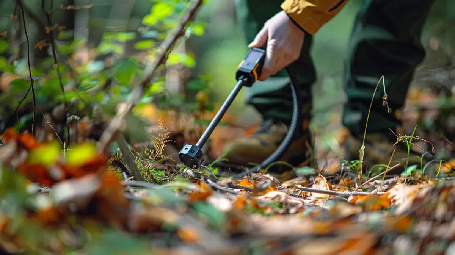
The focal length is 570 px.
(1) Would you say the thin stick at (336, 193) or the black grip at (251, 66) is farther from the camera?
Solution: black grip
(2) Would you say the small green plant at (364, 133) or the coiled black cable at (290, 131) is farther from the camera?
Solution: coiled black cable
(3) Would you say the spot at (418, 213) or the metal shaft at (220, 113) is farther from the camera?
Solution: metal shaft at (220, 113)
(4) Would you say the spot at (168, 8) or the spot at (124, 215) is farther from the camera?
Solution: spot at (168, 8)
(5) How much distance lies between the black grip at (251, 66) and the metal shaft at (220, 113), point to point (meters)?
Solution: 0.121
